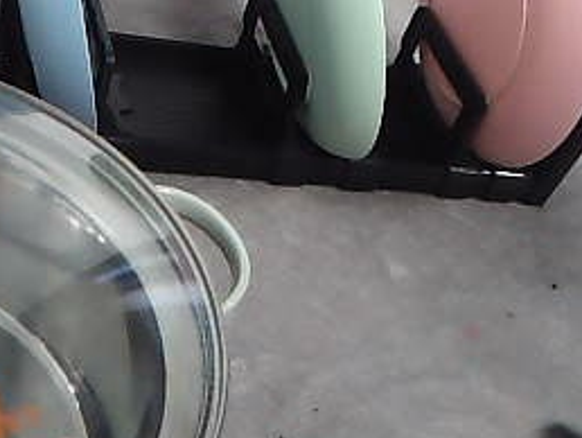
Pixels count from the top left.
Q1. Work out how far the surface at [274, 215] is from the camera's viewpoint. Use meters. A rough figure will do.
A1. 0.63 m

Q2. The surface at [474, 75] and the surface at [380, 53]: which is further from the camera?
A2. the surface at [474, 75]

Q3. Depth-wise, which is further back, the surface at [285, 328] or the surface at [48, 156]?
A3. the surface at [285, 328]

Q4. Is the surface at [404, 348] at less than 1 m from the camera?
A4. yes

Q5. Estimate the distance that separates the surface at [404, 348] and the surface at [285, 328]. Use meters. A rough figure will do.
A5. 0.07 m

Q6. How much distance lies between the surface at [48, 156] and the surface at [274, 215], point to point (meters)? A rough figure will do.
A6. 0.25 m

